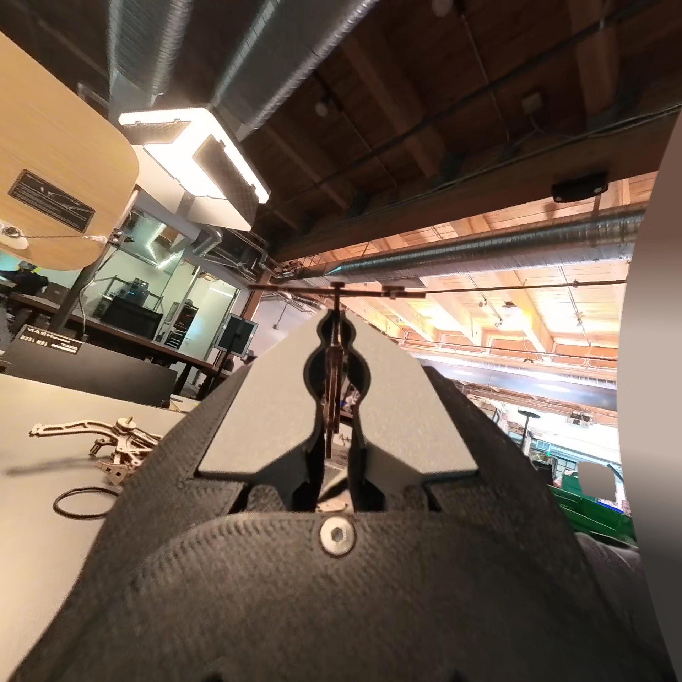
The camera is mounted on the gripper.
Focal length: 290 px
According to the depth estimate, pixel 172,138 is 0.5 m from the camera.
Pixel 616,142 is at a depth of 1.9 m.
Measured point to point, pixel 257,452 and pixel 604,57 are 2.8 m apart.
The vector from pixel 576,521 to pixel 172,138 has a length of 1.5 m.
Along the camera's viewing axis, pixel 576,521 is 0.9 m out.
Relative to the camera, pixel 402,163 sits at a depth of 3.2 m.
